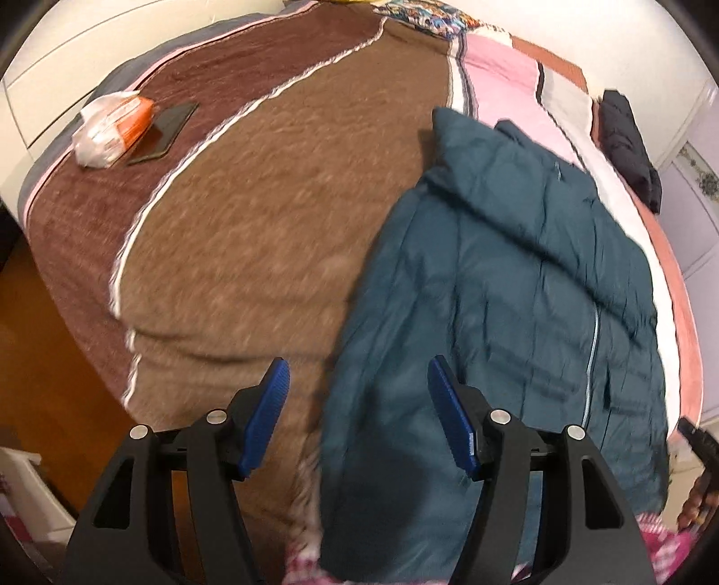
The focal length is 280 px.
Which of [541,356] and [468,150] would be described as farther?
[468,150]

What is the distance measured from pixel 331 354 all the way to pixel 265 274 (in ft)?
0.291

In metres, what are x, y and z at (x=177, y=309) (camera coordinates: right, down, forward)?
(-0.159, 0.011, 0.211)

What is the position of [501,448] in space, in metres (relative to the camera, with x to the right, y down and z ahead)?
(0.039, 0.041, 0.060)

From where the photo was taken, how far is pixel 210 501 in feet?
0.143

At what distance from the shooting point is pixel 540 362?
201mm

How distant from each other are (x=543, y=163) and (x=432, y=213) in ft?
1.026

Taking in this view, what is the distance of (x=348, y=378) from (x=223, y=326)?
4.50 inches

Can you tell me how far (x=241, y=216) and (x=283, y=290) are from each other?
0.301 ft

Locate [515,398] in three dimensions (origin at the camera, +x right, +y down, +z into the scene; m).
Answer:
(0.125, 0.080, 0.185)

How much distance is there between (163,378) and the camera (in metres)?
0.195

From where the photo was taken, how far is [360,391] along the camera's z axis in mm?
171

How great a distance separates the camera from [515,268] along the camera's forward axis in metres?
0.234

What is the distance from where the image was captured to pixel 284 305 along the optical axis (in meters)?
0.221

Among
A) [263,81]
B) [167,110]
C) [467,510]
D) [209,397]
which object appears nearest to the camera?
[467,510]

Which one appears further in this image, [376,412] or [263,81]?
[263,81]

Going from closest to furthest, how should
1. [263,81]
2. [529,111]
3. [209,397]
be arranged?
[209,397] → [263,81] → [529,111]

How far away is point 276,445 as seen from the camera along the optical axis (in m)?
0.173

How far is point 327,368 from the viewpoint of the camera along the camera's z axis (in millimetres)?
204

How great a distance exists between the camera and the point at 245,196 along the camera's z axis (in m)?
0.257

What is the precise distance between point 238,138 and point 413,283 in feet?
0.929

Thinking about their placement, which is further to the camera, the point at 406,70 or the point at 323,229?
the point at 406,70

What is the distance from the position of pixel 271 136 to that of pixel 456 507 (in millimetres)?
418
